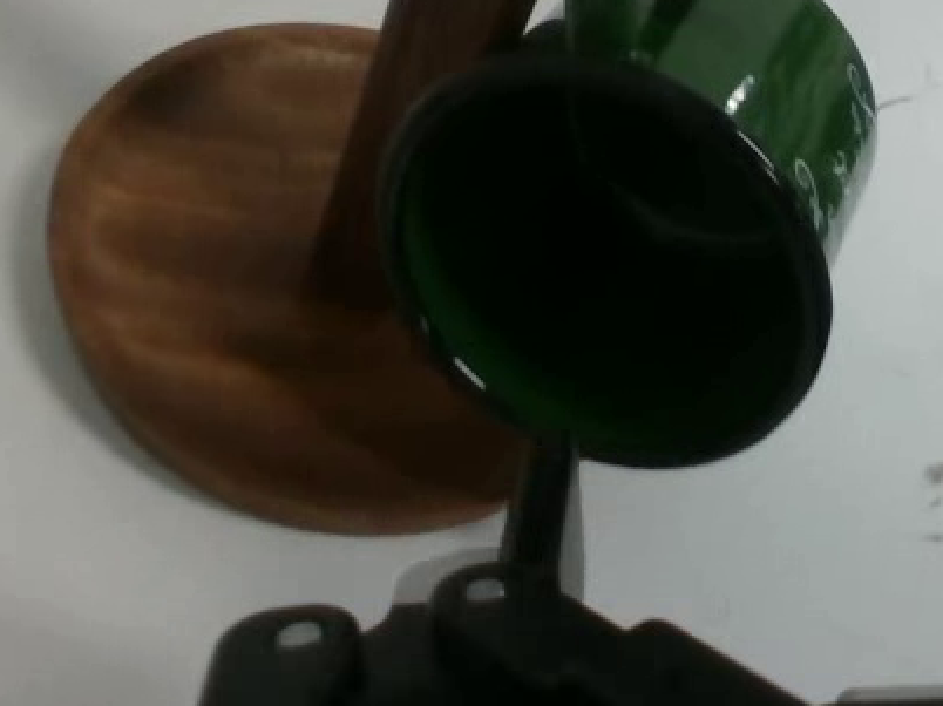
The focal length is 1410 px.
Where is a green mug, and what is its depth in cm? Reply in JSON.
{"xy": [620, 198], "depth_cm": 32.7}
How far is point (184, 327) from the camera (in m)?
0.328
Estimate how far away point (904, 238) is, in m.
0.466
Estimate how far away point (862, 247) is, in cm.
45.6
